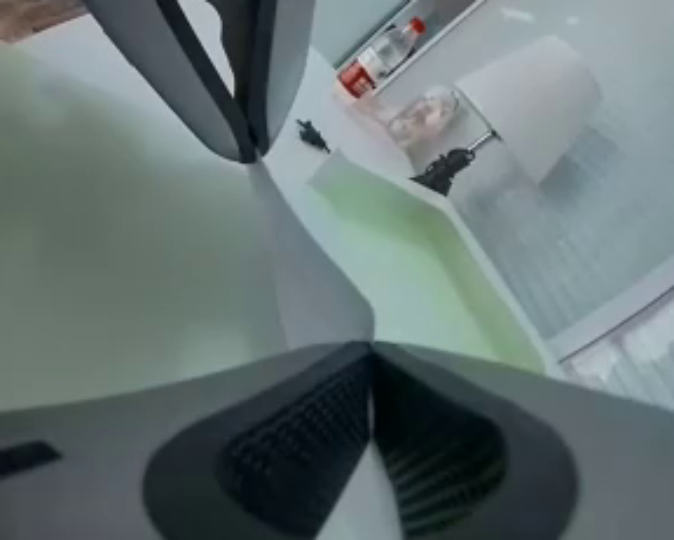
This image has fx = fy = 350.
Depth estimate for the point at column 333, row 386, please. Use a full sentence. The point at column 333, row 386 is at a depth of 9.4 centimeters.
Which is the more distant of the point at column 586, row 375 and the point at column 239, row 106? Use a full sentence. In this photo, of the point at column 586, row 375 and the point at column 239, row 106, the more distant one is the point at column 586, row 375.
Report the depth value at the point at column 396, row 143. Use a full sentence. From the viewpoint of this photo, the point at column 396, row 143 is 71.7 centimeters away.
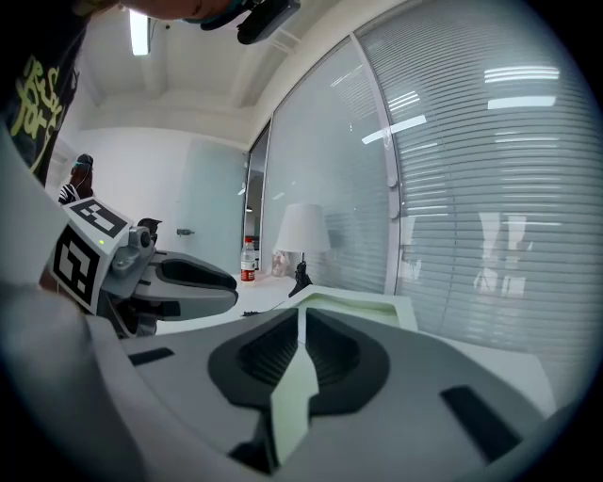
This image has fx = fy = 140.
Depth estimate for the point at column 268, row 262, please. Use a full sentence. The point at column 268, row 262 is at a depth of 102.7 centimeters.
Which is the more distant of the point at column 336, row 136 and the point at column 187, row 291? Use a full sentence. In this photo, of the point at column 336, row 136 and the point at column 187, row 291, the more distant one is the point at column 336, row 136.
Report the depth value at the point at column 205, row 122. Use a full sentence. From the viewpoint of this photo, the point at column 205, row 122 is 137.5 centimeters away.
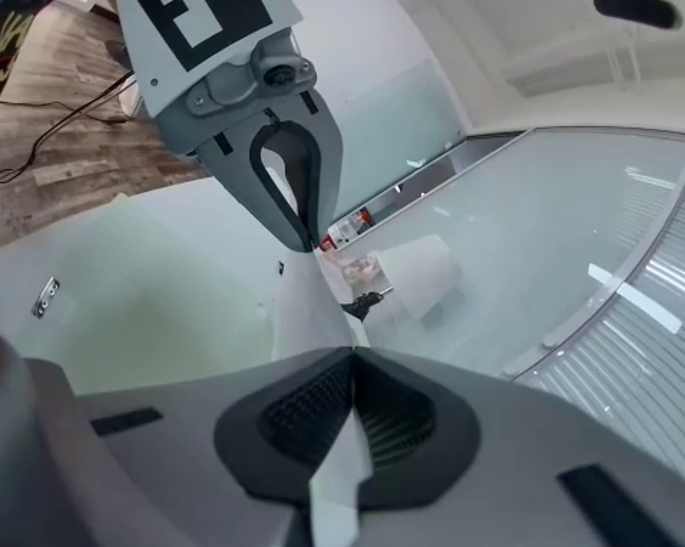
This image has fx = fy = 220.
Depth estimate for the point at column 230, row 340, please. Use a full sentence. The point at column 230, row 340 is at a depth of 24.7 centimeters.
Which is the more distant of the point at column 187, row 79 and the point at column 323, row 151? Use a full sentence. In this photo, of the point at column 187, row 79 and the point at column 323, row 151, the more distant one is the point at column 323, row 151.
Report the depth value at the point at column 340, row 53. Use a full sentence. From the viewpoint of this photo, the point at column 340, row 53 is 121.0 centimeters away.
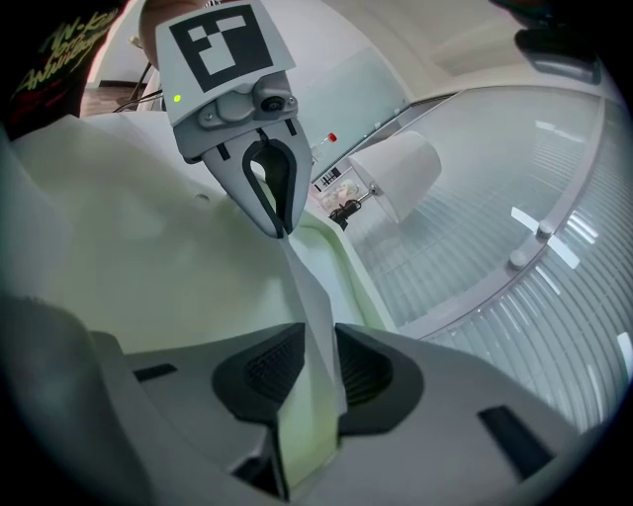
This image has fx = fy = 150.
Depth estimate for the point at column 368, row 126, please. Use a full sentence. The point at column 368, row 126 is at a depth of 125.5 centimeters.
Which is the more distant of the point at column 452, row 227 and the point at column 310, row 115? Use a full sentence. In this photo, of the point at column 452, row 227 and the point at column 310, row 115, the more distant one is the point at column 310, row 115.
Report the depth value at the point at column 304, row 247. Use a full sentence. From the viewpoint of this photo, the point at column 304, row 247 is 24.8 centimeters away.
